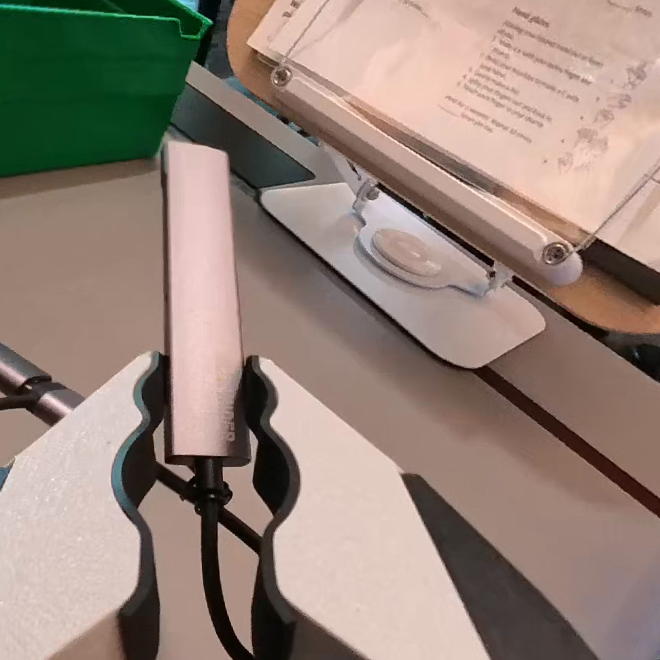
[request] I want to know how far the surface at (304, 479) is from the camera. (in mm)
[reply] Around 90 mm.
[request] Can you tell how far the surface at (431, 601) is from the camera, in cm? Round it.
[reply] 7 cm.
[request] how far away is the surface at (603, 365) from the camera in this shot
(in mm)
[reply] Somewhere near 505 mm.
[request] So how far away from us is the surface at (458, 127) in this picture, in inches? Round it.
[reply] 13 in or so.
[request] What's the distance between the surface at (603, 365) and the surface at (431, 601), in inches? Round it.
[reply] About 19 in apart.
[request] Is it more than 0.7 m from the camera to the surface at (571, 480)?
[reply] No
